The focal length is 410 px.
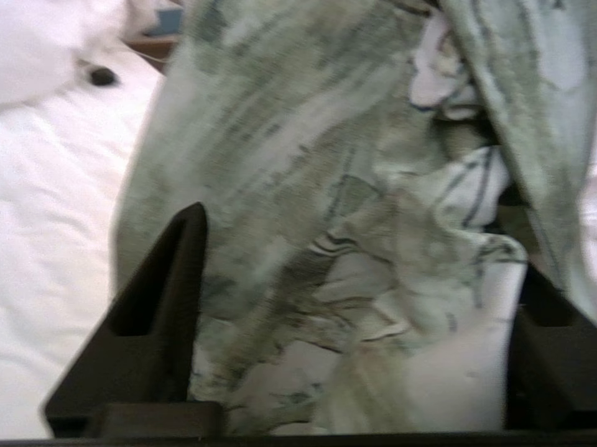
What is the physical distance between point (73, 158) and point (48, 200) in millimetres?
122

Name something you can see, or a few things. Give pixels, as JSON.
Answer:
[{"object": "green-and-white printed shirt", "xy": [320, 187]}]

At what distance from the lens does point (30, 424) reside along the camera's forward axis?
369 millimetres

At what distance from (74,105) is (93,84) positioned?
10.5 centimetres

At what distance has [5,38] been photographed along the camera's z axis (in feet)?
2.28

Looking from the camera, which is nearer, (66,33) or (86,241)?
(86,241)

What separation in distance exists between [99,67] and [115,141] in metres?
0.29

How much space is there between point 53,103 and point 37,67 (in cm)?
7.6

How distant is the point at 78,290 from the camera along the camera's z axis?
0.49m

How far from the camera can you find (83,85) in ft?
2.92

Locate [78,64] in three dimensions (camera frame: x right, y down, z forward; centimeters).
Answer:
(-49.2, -35.6, 87.0)

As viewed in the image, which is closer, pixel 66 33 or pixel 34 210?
pixel 34 210

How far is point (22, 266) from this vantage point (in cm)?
50.1

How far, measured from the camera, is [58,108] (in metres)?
0.80

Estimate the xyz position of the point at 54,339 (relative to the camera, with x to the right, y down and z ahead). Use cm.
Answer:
(-27.7, 13.2, 43.7)

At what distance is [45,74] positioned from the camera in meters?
0.78

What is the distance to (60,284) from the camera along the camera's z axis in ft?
1.62
